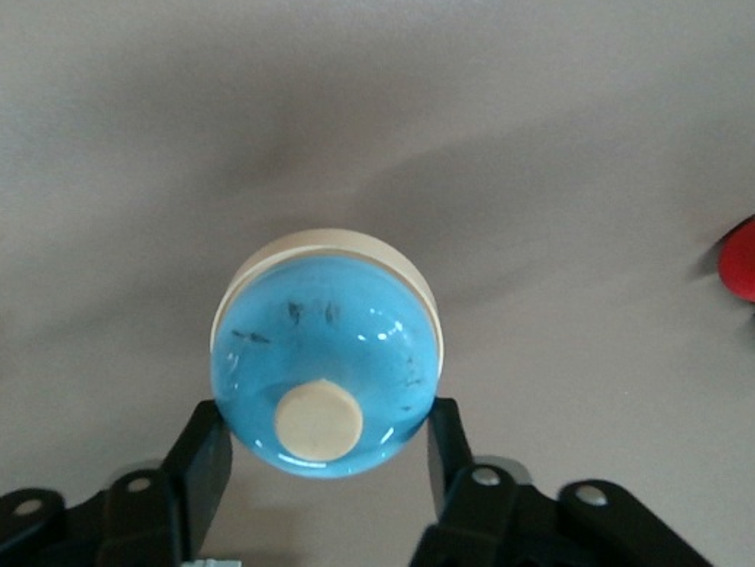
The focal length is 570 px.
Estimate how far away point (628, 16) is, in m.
0.18
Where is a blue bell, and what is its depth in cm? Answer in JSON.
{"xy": [325, 353], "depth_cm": 12.6}
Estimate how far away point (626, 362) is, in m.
0.23
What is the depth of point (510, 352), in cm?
22.9
